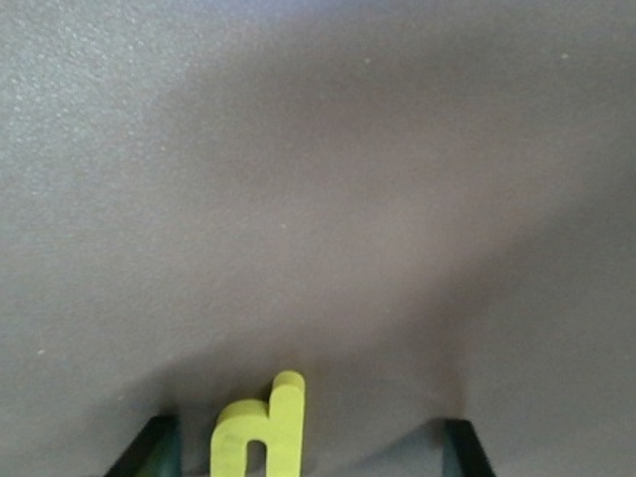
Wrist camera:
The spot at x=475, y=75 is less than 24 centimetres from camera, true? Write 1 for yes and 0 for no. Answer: 1
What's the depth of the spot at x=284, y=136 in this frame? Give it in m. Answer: Somewhere near 0.13 metres.
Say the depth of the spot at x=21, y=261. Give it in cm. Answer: The camera is 14 centimetres from the spot at x=21, y=261.
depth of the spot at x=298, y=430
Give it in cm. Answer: About 14 centimetres.
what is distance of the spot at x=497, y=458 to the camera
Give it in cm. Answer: That's 15 centimetres.
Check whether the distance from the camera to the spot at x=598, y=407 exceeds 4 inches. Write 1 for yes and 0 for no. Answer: 1
